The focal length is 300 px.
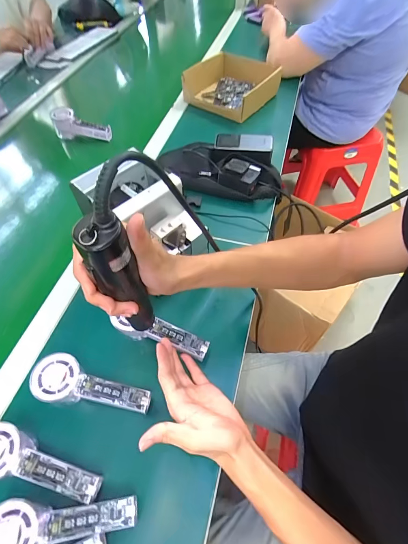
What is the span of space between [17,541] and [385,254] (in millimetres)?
487

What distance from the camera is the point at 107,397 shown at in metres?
0.377

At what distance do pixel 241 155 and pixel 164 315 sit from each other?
1.340ft

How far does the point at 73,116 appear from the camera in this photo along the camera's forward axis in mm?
778

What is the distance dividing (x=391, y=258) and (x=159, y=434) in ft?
1.060

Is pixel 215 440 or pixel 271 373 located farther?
pixel 271 373

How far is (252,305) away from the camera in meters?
0.509

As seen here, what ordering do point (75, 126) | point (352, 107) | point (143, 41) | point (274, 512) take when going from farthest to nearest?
1. point (143, 41)
2. point (352, 107)
3. point (75, 126)
4. point (274, 512)

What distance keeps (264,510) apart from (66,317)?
35.5 cm

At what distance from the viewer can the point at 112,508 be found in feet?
1.034

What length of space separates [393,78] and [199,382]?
115.7 cm

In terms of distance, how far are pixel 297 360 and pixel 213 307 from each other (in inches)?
9.15

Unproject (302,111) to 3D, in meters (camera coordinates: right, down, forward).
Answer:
(0.366, -0.598, 1.099)

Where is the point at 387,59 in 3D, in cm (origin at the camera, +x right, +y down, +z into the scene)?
(56.2, -65.0, 90.3)

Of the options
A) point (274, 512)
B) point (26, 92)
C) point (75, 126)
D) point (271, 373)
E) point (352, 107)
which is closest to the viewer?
point (274, 512)

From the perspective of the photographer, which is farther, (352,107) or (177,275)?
(352,107)

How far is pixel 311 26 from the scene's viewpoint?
826 millimetres

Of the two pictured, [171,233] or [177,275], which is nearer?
[177,275]

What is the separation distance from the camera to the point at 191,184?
65.0 cm

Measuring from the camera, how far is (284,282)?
373mm

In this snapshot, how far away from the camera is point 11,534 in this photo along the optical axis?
0.290 metres

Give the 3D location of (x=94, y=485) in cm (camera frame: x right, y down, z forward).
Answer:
(-12.3, 23.9, 33.1)

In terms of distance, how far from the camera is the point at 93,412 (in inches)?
16.10
